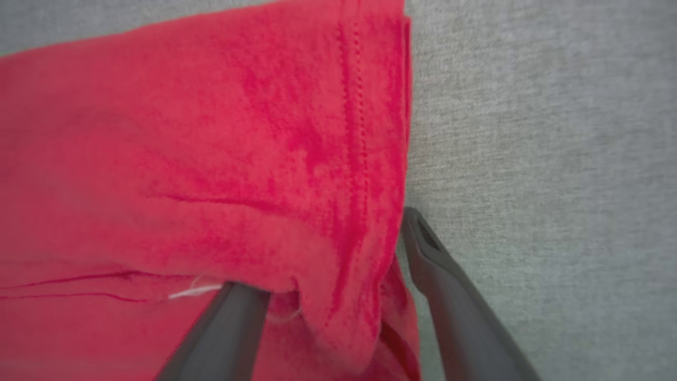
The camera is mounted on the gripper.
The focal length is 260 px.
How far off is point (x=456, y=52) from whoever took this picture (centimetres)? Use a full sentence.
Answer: The camera is separated from point (x=456, y=52) by 8.1 cm.
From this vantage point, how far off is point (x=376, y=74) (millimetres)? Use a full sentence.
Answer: The depth of point (x=376, y=74) is 84 mm.
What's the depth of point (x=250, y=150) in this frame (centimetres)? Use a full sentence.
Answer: Point (x=250, y=150) sits 9.4 cm from the camera.
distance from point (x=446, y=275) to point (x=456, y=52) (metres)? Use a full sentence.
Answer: Point (x=446, y=275) and point (x=456, y=52) are 0.068 m apart.
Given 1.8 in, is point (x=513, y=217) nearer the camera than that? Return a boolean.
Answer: false
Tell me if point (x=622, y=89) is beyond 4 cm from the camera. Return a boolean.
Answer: true
